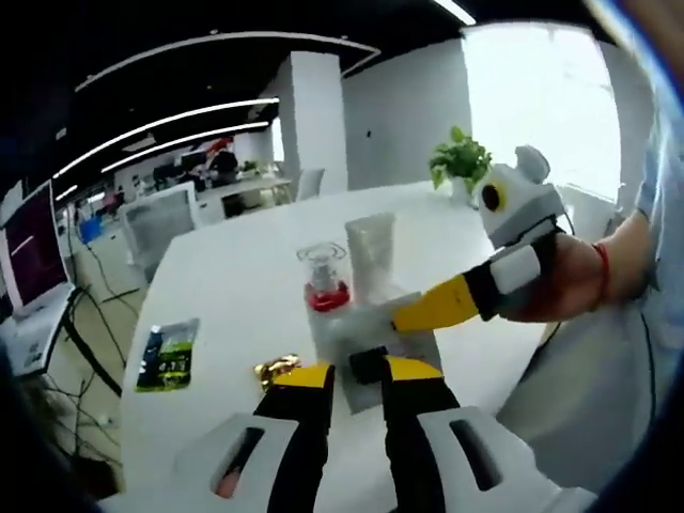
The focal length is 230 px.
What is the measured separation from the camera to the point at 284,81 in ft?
7.97

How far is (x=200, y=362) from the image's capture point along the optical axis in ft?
0.85

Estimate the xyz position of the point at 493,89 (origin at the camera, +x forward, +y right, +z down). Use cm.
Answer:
(155.2, 159.7, -181.5)

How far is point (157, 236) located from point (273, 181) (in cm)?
208.9

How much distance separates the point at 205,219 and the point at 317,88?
2.22 m

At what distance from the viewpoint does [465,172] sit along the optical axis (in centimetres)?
96.5

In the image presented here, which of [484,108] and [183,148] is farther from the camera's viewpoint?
[183,148]

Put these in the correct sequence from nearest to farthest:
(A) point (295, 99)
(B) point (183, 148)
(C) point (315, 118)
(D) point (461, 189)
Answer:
(D) point (461, 189) < (A) point (295, 99) < (C) point (315, 118) < (B) point (183, 148)

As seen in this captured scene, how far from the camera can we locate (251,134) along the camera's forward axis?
4.48m

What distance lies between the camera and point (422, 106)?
237.4cm

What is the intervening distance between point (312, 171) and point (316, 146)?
1.15 metres

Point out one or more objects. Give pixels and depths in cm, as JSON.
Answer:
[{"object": "white table", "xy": [235, 321], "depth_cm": 35.1}]

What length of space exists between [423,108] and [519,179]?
119.97 inches

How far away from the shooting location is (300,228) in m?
0.78

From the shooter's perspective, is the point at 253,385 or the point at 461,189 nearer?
the point at 253,385

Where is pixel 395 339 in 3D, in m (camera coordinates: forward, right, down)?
(0.129, 0.030, 0.050)

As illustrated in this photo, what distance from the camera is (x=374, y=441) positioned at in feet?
0.56

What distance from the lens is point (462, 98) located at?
1909 mm
